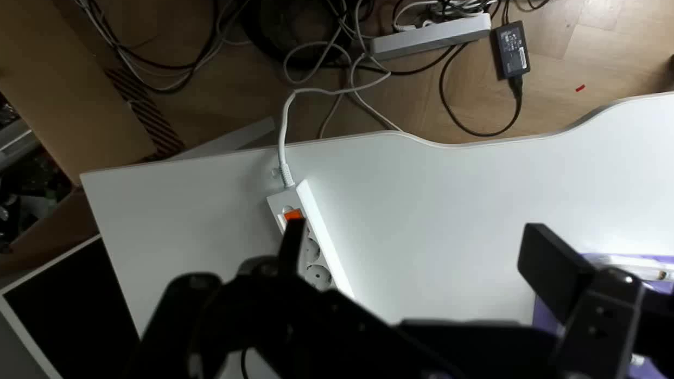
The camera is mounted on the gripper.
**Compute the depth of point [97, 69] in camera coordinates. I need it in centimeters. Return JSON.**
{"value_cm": 127.5}

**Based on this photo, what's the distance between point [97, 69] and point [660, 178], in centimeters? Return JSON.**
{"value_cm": 144.6}

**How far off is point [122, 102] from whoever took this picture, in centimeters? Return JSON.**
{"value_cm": 129.8}

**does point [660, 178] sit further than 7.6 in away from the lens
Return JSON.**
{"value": true}

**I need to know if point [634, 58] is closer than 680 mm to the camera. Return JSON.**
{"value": false}

